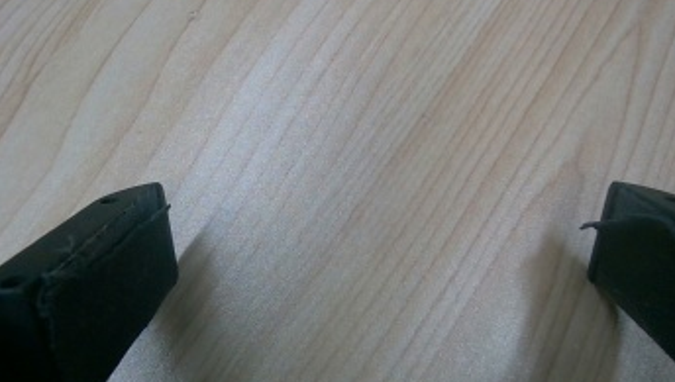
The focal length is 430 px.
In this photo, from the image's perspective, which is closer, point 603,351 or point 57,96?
point 603,351

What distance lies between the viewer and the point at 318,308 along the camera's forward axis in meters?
0.093

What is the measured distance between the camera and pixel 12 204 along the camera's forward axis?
4.19 inches

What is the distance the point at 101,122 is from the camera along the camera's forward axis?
0.378ft

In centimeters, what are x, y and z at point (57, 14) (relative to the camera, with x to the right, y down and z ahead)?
(-8.4, -5.3, 13.2)

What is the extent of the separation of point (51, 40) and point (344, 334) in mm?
119

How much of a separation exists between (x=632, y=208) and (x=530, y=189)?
0.099 feet

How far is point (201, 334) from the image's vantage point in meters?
0.092

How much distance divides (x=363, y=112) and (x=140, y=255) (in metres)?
0.065

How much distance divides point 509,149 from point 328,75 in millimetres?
52

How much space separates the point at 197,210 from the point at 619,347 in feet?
0.327

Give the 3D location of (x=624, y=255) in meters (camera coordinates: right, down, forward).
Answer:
(0.052, 0.012, 0.074)

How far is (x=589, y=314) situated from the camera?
0.296 feet

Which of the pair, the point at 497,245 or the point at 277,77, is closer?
the point at 497,245

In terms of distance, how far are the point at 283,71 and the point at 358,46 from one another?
0.023 m

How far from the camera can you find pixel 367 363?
3.47 inches

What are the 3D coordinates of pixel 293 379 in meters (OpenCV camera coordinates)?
(-0.009, 0.039, 0.087)

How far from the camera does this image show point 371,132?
11.1 centimetres

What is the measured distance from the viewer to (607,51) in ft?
0.393

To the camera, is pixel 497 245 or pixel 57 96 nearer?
pixel 497 245

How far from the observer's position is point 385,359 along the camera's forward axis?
8.8 centimetres
